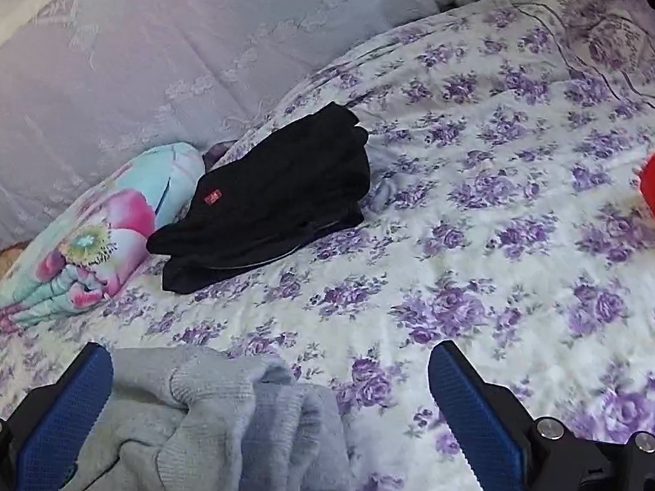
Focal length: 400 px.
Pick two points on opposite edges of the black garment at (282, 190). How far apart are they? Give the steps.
True size ≈ 28.2 cm
Endpoints: (147, 248), (366, 155)
Size in the image = √((366 - 147)² + (248 - 155)²) = 238 px
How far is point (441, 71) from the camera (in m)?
0.538
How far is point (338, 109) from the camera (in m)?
0.433
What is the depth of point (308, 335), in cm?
30.8
